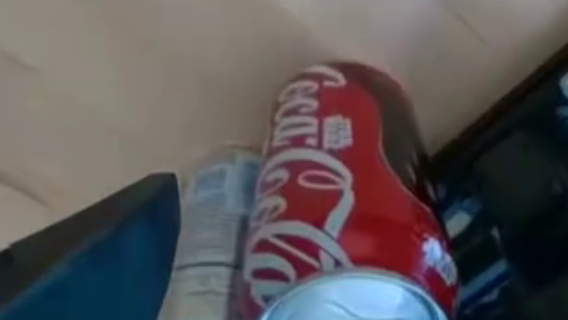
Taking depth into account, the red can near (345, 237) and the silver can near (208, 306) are 2.8 inches apart.
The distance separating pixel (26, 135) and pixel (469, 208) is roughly 8.0 inches.
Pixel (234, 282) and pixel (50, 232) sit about 5.6 inches from each other.
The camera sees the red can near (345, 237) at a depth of 6.5 inches.
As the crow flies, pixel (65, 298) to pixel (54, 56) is 8.3 inches.
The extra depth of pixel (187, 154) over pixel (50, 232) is 8.0 inches.
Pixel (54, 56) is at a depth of 10.3 inches.
